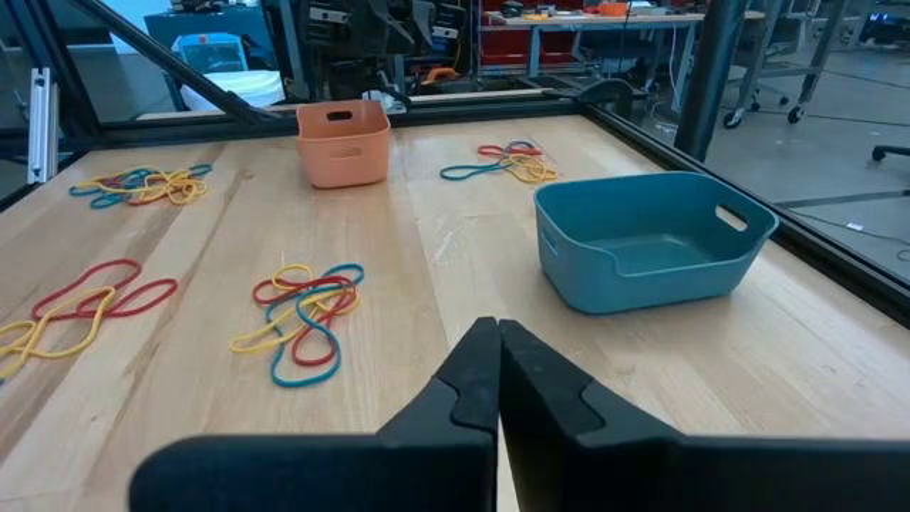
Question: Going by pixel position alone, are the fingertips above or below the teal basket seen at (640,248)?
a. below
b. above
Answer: a

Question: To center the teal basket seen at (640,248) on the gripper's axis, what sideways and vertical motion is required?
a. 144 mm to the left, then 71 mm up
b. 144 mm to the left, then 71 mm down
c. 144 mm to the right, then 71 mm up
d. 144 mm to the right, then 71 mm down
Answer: d

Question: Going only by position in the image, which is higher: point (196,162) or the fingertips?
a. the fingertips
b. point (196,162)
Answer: b

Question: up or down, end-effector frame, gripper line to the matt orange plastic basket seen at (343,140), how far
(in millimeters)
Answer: 5 mm up

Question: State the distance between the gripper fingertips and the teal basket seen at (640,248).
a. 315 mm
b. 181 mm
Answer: a

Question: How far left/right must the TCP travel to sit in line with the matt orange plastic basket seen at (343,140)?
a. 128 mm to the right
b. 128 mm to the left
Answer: b

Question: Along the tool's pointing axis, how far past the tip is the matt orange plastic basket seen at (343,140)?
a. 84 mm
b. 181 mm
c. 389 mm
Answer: c

